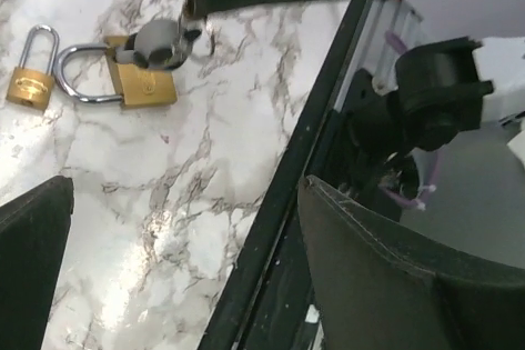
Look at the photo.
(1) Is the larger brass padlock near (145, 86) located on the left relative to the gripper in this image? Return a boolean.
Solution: true
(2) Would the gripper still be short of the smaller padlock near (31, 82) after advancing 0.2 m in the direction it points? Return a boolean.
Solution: false
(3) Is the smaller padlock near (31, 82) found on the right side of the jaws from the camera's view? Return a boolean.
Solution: false
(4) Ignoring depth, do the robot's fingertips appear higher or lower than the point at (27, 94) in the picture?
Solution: lower
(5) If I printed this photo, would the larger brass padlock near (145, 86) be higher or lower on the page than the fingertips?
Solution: higher
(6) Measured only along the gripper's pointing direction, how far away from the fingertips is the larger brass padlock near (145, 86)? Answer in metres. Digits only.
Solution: 0.187
